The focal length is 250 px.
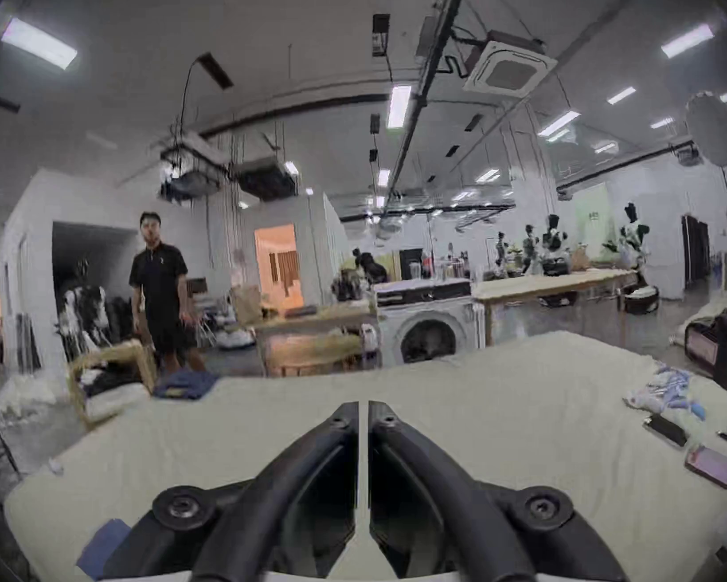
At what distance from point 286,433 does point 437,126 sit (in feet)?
27.86

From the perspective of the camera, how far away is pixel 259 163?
4567 mm

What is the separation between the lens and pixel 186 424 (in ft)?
1.95

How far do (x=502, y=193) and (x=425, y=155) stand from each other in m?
3.05

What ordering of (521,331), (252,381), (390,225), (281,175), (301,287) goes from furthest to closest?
1. (390,225)
2. (301,287)
3. (281,175)
4. (521,331)
5. (252,381)

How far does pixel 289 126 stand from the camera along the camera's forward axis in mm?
5749

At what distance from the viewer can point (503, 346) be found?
1.02 m

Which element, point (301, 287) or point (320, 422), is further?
point (301, 287)

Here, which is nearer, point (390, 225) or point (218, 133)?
point (218, 133)

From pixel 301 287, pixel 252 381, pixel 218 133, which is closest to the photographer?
pixel 252 381

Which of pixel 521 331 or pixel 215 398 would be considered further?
pixel 521 331

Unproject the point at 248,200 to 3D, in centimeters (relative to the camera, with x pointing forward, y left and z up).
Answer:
(632.2, 319.6, 254.6)

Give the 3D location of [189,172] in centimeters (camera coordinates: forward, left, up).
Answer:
(410.6, 365.1, 250.6)

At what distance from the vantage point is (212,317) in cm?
356.4

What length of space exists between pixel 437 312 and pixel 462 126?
7914mm

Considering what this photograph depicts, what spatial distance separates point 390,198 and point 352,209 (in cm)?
138.0

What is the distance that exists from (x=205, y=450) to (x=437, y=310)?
1.29 metres

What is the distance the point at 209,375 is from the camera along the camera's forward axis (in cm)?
96.5

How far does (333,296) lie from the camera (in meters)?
2.90

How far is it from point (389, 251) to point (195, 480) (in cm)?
809.4

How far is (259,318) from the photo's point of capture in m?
1.57

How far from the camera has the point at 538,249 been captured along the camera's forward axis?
4392 millimetres

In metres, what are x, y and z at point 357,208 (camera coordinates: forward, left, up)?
(8.433, 0.201, 2.858)
